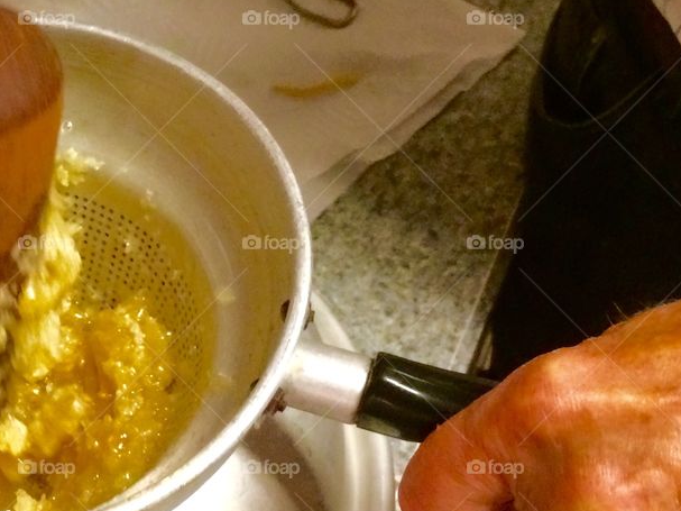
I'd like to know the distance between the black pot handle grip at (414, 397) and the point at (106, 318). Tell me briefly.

14 centimetres or so.

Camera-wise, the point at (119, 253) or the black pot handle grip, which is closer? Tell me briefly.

The black pot handle grip is closer.

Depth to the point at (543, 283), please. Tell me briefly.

Maybe 71 centimetres.

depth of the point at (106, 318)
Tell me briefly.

Its depth is about 61 centimetres.

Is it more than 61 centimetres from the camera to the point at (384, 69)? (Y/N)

Y

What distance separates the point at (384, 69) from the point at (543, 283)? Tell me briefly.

roughly 15 centimetres

